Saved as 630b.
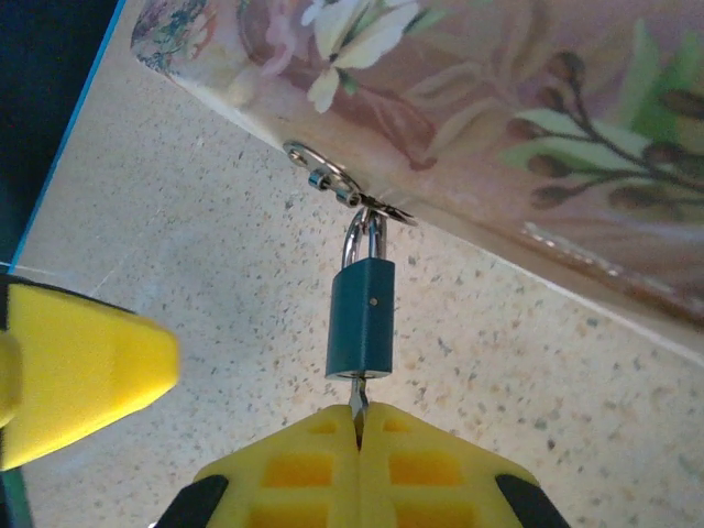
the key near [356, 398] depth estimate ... 8.9cm
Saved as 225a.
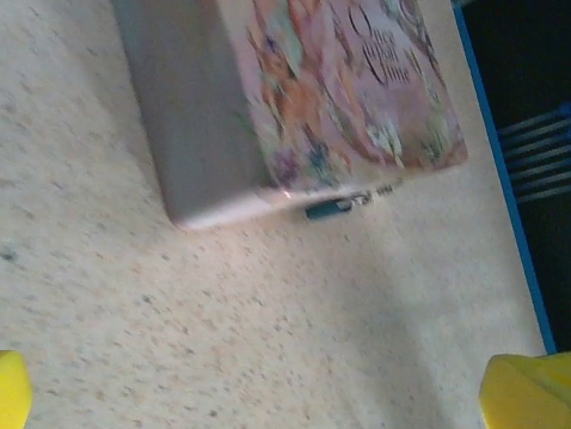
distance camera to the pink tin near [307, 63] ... 25.4cm
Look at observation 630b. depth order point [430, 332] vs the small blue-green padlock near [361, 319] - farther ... point [430, 332]
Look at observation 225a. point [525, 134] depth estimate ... 73.6cm
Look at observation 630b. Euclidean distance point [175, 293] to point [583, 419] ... 23.0cm
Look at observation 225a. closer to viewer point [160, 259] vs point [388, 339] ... point [160, 259]
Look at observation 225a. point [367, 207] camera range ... 42.1cm
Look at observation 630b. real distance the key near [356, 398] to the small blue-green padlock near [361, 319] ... 1.7cm
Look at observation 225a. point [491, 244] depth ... 60.4cm
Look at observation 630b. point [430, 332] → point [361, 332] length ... 6.6cm
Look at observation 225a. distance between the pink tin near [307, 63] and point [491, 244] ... 44.4cm
